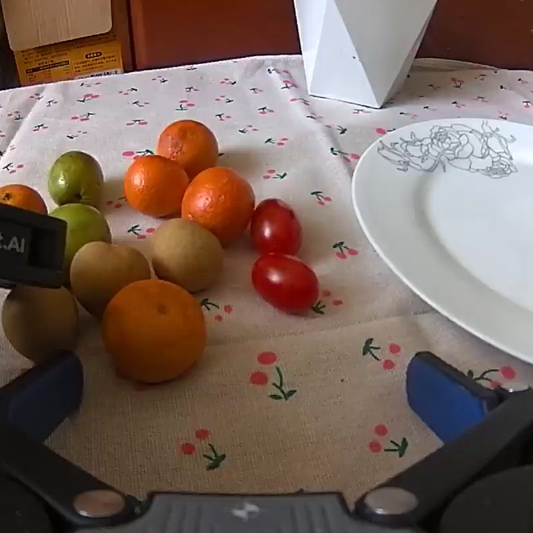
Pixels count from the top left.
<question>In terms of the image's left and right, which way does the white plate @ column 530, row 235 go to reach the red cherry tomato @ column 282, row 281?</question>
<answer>left</answer>
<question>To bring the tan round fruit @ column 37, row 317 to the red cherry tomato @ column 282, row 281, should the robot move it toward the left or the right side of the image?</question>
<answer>right</answer>
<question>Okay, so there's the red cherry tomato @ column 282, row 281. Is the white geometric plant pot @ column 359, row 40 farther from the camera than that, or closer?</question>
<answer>farther</answer>
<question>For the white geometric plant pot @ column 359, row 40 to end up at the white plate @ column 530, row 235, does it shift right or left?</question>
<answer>right</answer>
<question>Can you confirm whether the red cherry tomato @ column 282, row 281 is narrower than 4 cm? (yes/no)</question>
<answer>yes</answer>
